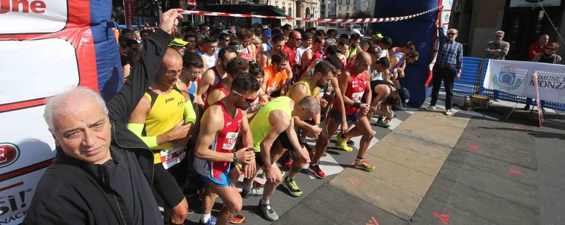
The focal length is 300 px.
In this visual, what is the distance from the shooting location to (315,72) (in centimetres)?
374

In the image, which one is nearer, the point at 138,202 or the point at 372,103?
the point at 138,202

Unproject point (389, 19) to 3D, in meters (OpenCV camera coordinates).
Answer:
(2.52, -2.20, 7.12)

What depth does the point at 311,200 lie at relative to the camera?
362 cm

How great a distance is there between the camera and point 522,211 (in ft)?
11.6

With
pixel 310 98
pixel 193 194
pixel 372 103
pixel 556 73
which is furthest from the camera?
pixel 556 73

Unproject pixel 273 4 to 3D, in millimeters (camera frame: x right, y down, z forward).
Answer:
(-1787, -20687, 57656)

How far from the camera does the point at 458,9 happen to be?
60.5 feet

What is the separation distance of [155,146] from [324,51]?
196 inches

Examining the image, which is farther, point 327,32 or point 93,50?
point 327,32

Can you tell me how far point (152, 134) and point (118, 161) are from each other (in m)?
0.95

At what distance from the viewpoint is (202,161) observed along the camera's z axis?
256cm

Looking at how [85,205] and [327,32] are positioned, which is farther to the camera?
[327,32]

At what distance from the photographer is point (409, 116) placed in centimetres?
705

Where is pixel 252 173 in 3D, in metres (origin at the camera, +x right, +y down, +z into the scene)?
(-0.27, 0.54, 2.69)

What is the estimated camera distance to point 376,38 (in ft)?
23.2

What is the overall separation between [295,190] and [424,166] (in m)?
2.15

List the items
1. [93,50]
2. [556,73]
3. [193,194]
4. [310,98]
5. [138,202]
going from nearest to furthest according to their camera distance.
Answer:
1. [138,202]
2. [93,50]
3. [310,98]
4. [193,194]
5. [556,73]

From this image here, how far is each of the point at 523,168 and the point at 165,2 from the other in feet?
93.9

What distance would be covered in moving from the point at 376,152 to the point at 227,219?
3.18 meters

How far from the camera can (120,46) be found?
20.8ft

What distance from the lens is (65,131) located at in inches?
50.3

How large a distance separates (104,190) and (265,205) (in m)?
2.15
